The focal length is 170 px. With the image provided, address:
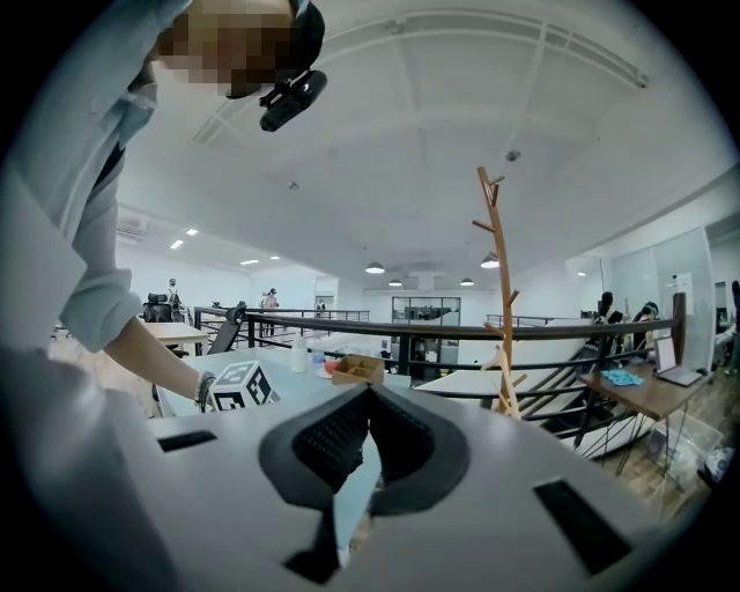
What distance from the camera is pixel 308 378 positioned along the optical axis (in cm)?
78.2

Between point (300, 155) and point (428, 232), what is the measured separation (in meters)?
3.771

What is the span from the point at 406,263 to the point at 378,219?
2699 mm

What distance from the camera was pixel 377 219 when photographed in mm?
4289

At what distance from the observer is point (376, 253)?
5927mm

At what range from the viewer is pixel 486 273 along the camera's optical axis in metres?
6.096

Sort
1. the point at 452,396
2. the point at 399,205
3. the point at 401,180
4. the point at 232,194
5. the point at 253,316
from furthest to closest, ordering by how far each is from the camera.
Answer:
the point at 399,205 > the point at 401,180 > the point at 232,194 > the point at 253,316 > the point at 452,396

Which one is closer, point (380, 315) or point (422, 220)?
point (422, 220)

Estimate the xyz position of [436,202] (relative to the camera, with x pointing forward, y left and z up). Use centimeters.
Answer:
(357.8, -146.3, 214.4)

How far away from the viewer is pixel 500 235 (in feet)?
1.795

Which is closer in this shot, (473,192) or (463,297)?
(473,192)

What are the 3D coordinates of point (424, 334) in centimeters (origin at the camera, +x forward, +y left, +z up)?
(97.7, -30.5, -22.5)

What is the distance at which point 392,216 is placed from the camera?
13.753 ft

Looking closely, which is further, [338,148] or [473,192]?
[473,192]

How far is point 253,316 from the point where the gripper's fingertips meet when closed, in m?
1.653

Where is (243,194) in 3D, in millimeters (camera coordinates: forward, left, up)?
(2418, 2304, 1812)

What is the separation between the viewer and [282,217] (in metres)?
3.231

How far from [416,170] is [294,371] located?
3.578 m

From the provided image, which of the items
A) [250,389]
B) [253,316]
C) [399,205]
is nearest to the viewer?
[250,389]

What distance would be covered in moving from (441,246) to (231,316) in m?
5.651

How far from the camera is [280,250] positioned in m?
3.472

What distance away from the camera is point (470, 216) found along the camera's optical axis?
3.780 metres

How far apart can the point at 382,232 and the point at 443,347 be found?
5.680 meters

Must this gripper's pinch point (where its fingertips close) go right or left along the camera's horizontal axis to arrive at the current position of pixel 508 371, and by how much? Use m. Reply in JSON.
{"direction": "right", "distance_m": 0.463}

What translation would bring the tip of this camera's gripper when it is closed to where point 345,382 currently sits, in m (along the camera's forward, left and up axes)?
(0.610, 0.114, -0.326)

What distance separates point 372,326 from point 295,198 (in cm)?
358.7

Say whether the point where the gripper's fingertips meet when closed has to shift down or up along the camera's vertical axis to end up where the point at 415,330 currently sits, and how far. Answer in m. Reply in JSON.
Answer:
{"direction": "down", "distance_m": 0.147}
